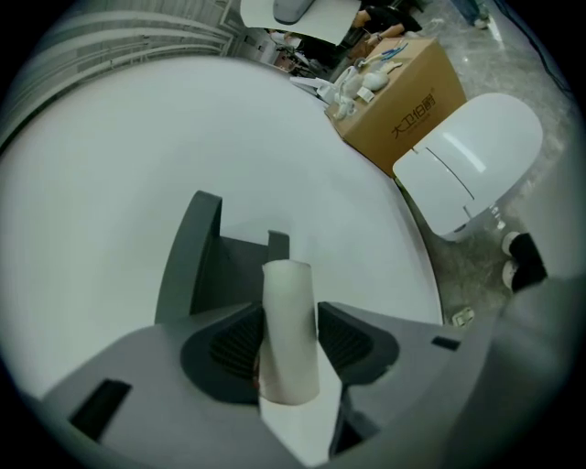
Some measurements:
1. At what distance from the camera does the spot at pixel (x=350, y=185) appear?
44.8 cm
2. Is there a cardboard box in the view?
Yes, there is a cardboard box beyond the table.
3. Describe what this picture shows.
A gripper holds a white cylindrical object over a white table with a dark grey holder on it, while a cardboard box, a white toilet and people are visible in the background.
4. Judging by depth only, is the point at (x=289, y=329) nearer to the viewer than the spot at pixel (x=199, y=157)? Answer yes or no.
yes
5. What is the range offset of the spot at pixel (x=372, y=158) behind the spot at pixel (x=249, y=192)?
50.9 cm
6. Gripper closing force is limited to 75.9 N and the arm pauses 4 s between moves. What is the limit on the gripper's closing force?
The gripper's closing force is limited to 75.9 N.
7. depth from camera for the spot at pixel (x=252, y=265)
18.2 cm
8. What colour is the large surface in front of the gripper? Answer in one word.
White
